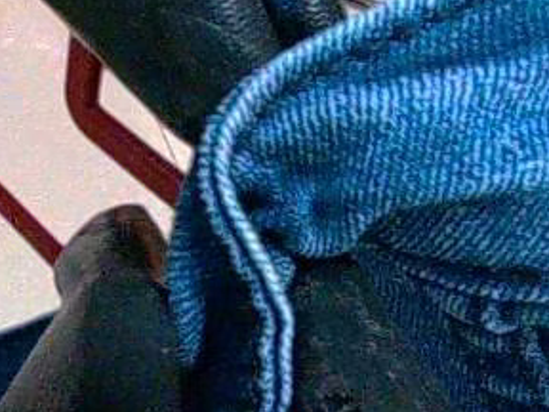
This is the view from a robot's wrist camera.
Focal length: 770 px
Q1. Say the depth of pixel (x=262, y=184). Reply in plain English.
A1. 7.6 cm, roughly.

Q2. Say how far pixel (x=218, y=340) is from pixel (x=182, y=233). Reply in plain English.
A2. About 1.0 cm, straight-line.

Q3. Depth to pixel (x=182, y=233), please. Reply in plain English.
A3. I'd say 7.0 cm.

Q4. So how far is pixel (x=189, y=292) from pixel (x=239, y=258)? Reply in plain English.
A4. Looks like 0.6 cm.

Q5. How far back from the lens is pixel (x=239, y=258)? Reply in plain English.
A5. It's 6.9 cm away.

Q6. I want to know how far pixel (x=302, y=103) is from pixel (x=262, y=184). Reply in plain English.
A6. I'd say 0.9 cm.

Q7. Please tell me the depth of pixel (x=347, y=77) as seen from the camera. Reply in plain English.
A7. It's roughly 7.4 cm from the lens.

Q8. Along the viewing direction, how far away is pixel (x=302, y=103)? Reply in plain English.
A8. 7.3 cm.

